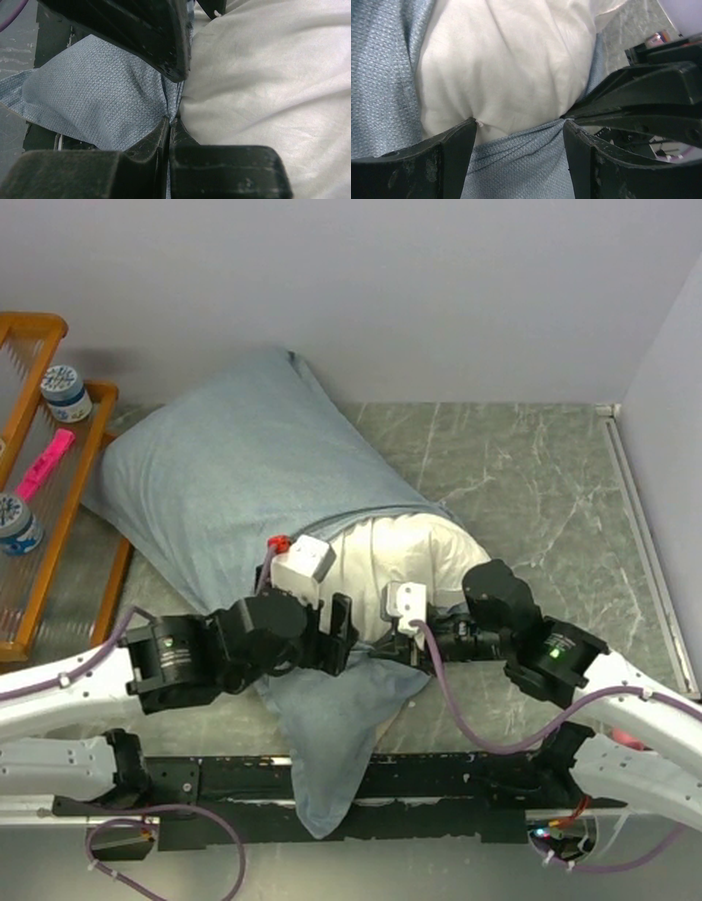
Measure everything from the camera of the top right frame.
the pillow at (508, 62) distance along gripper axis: 2 centimetres.
